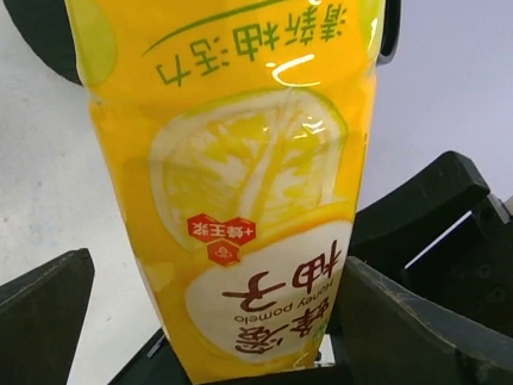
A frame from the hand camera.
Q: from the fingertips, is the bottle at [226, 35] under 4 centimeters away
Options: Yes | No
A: No
